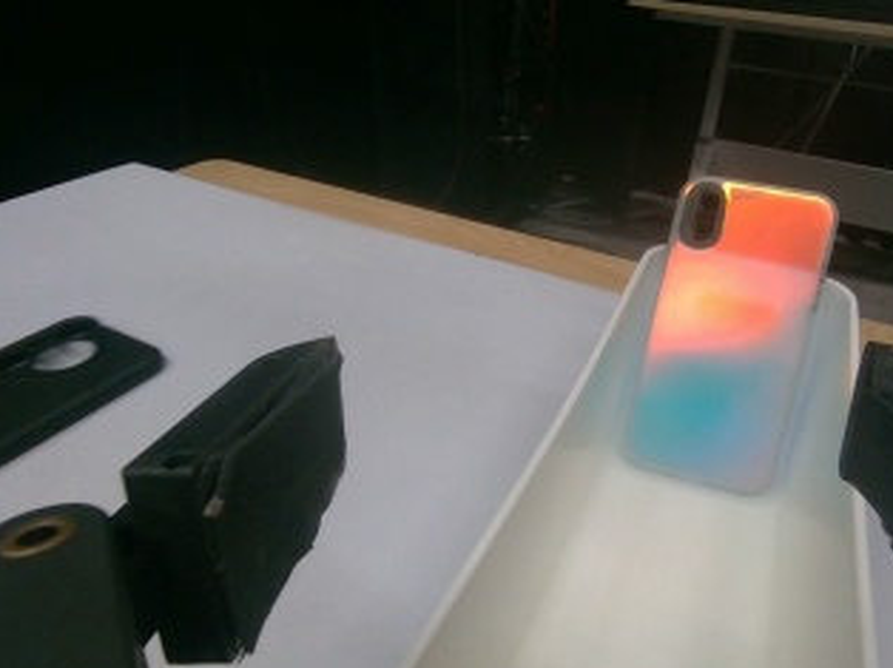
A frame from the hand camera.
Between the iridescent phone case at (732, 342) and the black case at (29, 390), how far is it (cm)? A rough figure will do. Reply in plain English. The estimated distance from the iridescent phone case at (732, 342) to the black case at (29, 390) is 36 centimeters.
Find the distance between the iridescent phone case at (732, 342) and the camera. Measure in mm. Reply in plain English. In camera coordinates, the iridescent phone case at (732, 342) has a depth of 293 millimeters.
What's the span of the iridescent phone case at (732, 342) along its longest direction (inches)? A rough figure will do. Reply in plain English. At full length, the iridescent phone case at (732, 342) measures close to 6 inches.
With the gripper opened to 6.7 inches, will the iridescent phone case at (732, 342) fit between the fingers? Yes
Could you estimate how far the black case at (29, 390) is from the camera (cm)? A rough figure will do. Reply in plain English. Measured from the camera, the black case at (29, 390) is 32 centimeters away.
